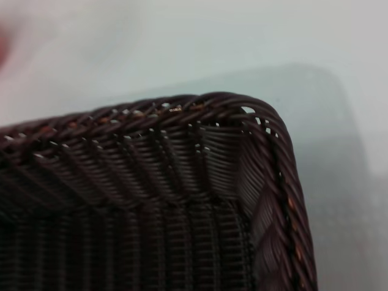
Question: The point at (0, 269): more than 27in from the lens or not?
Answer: no

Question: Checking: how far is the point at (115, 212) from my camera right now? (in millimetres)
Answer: 337

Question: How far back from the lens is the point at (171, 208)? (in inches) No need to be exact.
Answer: 13

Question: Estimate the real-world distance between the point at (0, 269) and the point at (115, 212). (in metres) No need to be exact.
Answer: 0.12

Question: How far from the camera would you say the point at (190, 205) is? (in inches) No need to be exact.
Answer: 13

